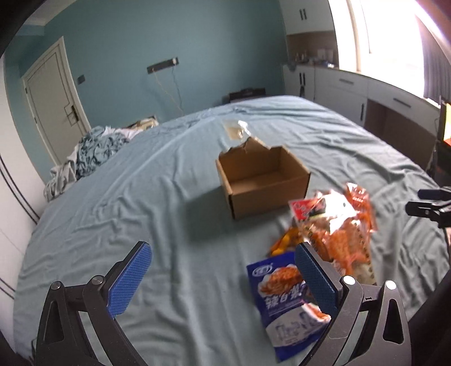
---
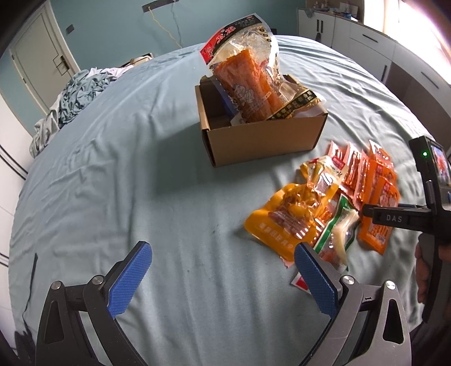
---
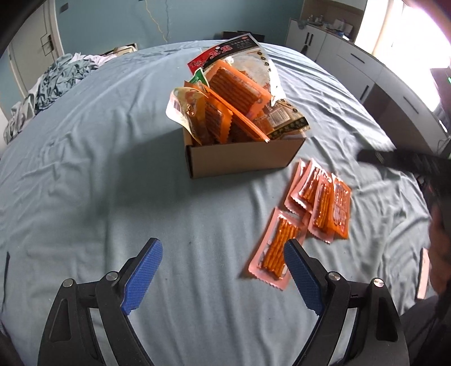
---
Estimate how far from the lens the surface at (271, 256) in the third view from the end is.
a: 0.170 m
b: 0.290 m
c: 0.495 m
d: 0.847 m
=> b: 0.290 m
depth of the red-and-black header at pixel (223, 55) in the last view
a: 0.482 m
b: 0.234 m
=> b: 0.234 m
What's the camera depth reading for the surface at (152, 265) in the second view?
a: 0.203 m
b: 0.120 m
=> a: 0.203 m
